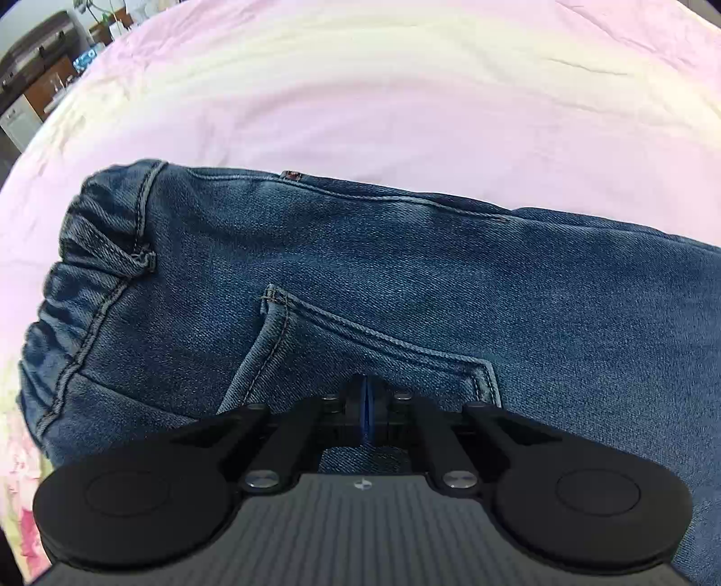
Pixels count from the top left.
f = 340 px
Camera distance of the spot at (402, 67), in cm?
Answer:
25.2 centimeters
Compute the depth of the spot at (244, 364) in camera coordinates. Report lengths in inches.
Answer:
5.9 inches
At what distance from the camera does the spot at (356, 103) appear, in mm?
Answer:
233 millimeters
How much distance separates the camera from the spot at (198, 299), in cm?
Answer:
15.9 centimeters
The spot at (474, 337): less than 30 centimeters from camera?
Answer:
Yes
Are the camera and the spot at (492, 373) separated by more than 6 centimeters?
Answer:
Yes
